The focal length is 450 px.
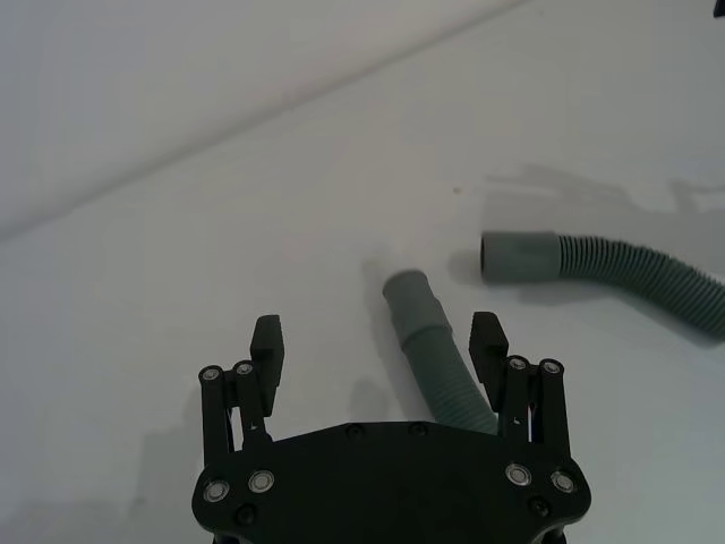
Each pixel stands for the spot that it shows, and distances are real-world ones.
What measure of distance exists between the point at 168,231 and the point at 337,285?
13.4 centimetres

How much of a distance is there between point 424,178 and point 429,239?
0.07 metres

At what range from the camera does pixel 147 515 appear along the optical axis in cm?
19.0

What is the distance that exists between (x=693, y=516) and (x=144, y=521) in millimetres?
233

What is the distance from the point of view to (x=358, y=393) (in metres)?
0.23

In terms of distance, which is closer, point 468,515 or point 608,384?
point 468,515

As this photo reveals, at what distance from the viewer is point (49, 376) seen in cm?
23.8

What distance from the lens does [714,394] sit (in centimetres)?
22.5

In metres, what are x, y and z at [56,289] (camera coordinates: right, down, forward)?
(-0.196, 0.010, 0.283)

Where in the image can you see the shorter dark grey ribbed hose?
[429, 345]

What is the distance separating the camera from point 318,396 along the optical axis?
8.97 inches

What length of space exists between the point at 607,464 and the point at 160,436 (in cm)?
21.0

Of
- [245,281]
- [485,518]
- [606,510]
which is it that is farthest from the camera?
[245,281]

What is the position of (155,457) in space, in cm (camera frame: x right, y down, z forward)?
(-9.6, 8.6, 20.7)

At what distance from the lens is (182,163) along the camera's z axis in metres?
0.37

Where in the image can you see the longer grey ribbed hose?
[629, 266]

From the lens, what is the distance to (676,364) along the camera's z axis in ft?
0.78

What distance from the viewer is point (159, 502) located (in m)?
0.19

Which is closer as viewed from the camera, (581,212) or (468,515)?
(468,515)
